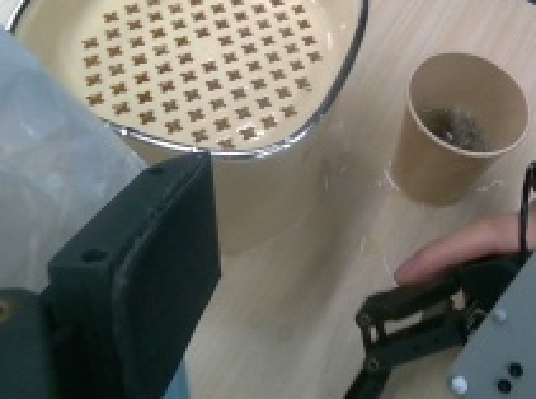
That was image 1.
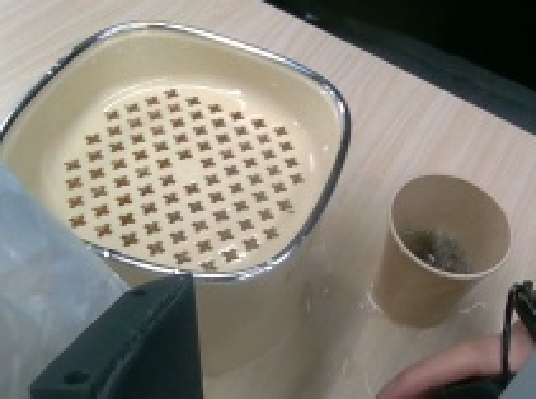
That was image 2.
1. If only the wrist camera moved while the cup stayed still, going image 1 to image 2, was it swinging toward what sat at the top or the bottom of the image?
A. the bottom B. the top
B
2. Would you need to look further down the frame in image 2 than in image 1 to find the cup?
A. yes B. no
A
